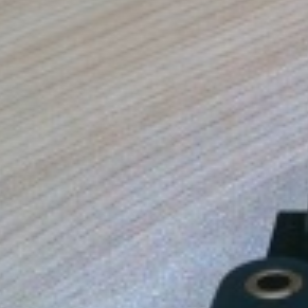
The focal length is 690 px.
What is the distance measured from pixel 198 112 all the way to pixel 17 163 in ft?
0.104

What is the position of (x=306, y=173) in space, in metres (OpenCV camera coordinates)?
(0.026, 0.003, 0.116)

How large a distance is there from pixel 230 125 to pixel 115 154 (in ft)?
0.066

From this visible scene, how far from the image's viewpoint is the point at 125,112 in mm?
131

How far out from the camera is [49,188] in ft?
0.414

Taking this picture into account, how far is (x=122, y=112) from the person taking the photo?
5.16 inches

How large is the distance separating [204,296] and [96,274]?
0.018 metres

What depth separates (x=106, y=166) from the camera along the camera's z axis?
0.413 feet

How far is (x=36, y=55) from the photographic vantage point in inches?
5.60

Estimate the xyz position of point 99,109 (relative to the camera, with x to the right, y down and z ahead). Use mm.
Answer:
(-9, -8, 132)

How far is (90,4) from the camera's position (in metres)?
0.147

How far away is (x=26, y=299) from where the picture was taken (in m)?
0.117

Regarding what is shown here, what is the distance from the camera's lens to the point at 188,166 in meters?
0.122

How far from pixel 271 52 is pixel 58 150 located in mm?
42

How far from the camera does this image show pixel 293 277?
7.0 cm

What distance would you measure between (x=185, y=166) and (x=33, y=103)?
0.105 feet

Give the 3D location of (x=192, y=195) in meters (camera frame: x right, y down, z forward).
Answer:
(0.007, 0.007, 0.119)
